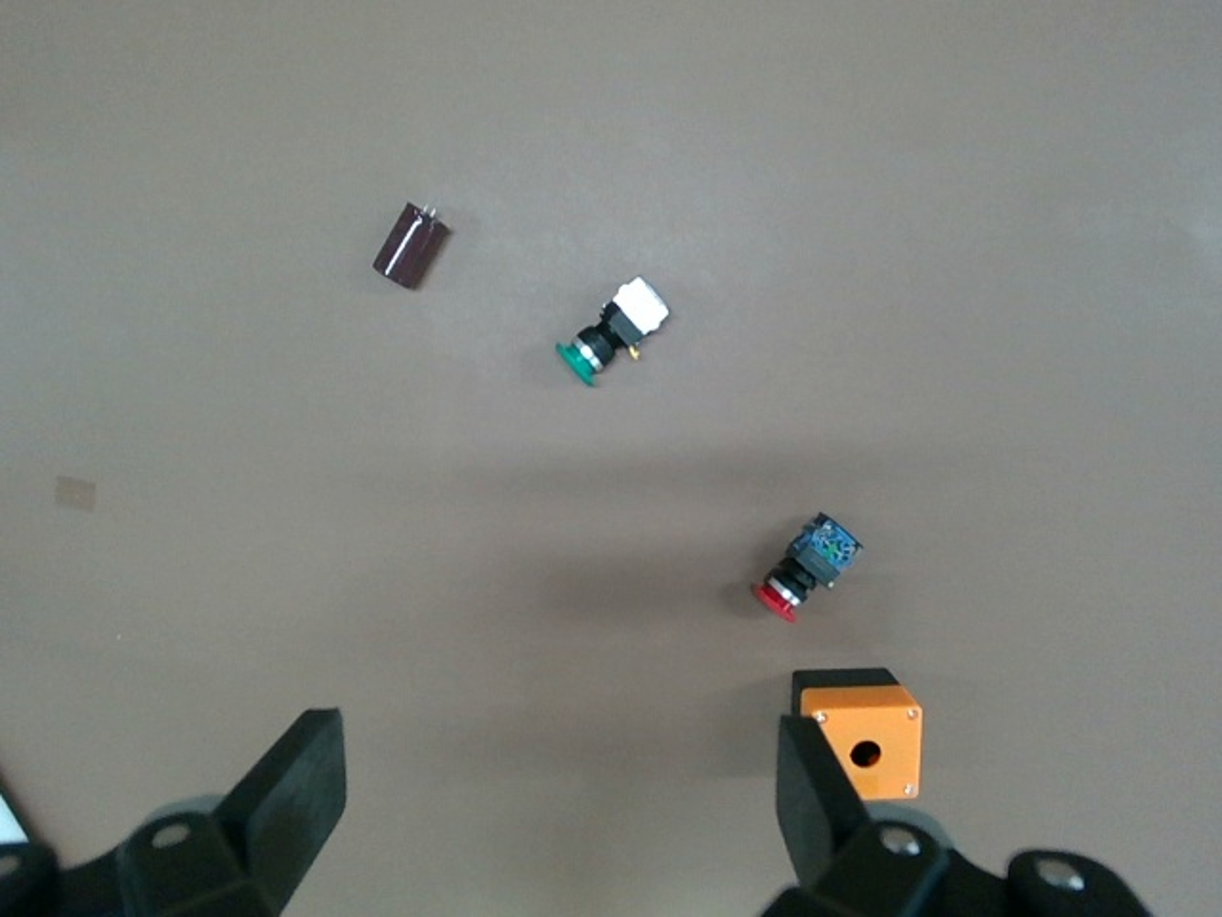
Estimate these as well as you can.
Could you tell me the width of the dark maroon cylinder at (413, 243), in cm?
3cm.
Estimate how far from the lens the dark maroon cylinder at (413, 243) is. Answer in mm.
497mm.
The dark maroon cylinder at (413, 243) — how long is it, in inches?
2in.
